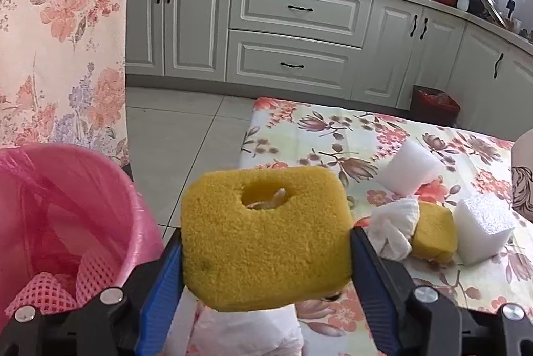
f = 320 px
### Tell me if the yellow sponge seen at x=246, y=259 would slide into a 0.03 metres opening without touching the sides.
No

### Find the distance between the pink-lined trash bin seen at x=44, y=226 and the camera. (Unit: m)
~0.307 metres

### Which one is more in the foreground, the yellow sponge seen at x=246, y=259 or the crinkled white plastic bag seen at x=263, y=338?
The yellow sponge

